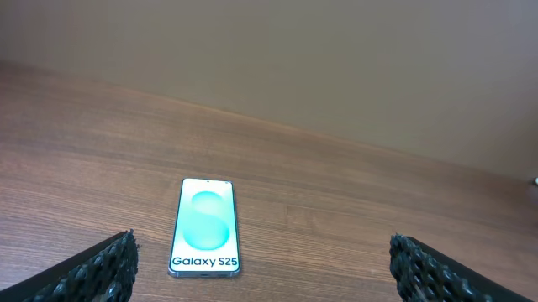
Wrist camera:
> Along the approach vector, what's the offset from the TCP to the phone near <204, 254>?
13.1 centimeters.
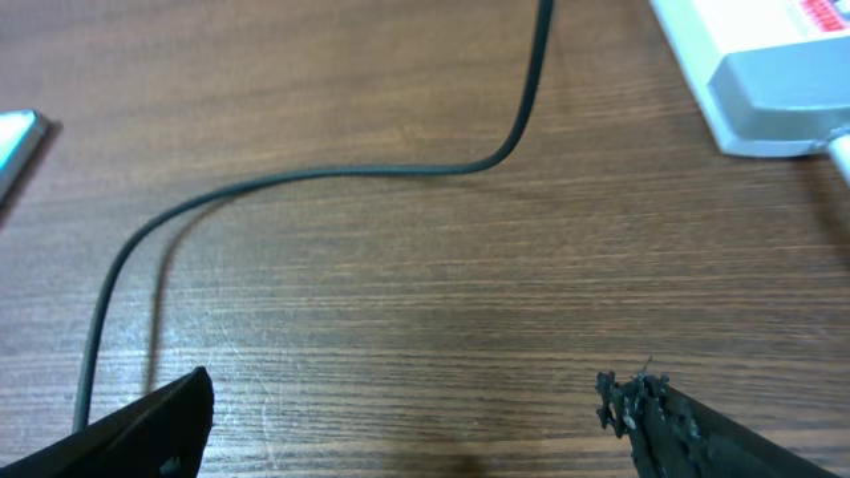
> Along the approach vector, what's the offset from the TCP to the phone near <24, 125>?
16.2 centimeters.
